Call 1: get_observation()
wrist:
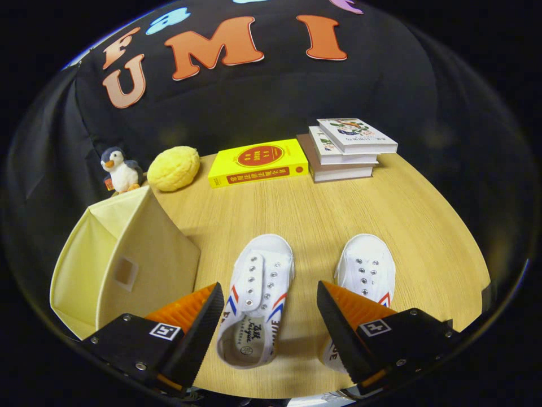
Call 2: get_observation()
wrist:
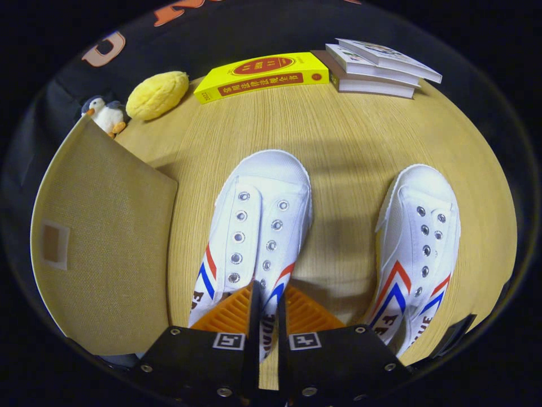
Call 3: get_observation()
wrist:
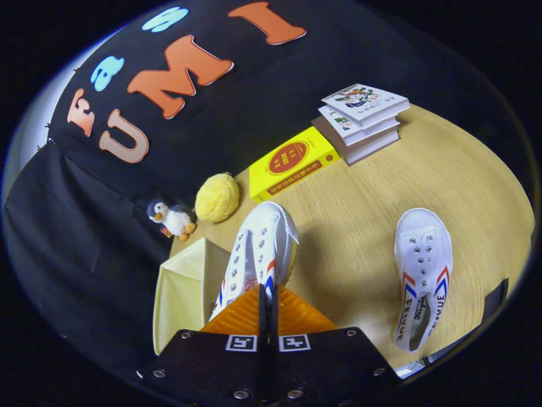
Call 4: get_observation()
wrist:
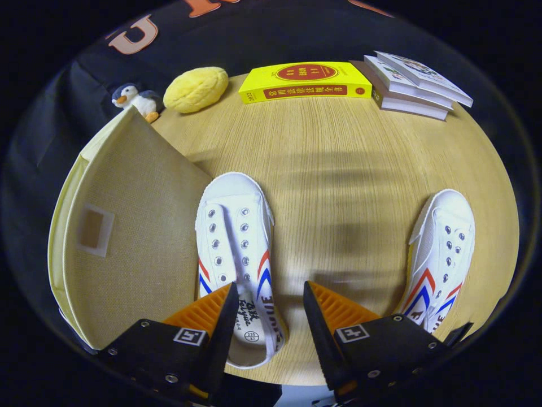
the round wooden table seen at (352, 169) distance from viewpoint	0.206 metres
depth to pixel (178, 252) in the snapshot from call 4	0.170 metres
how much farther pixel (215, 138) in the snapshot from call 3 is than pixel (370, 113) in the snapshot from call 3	0.391 metres
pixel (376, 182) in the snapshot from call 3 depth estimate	0.323 metres
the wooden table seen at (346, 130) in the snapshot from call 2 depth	0.206 metres
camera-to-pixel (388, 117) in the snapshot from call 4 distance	0.233 metres
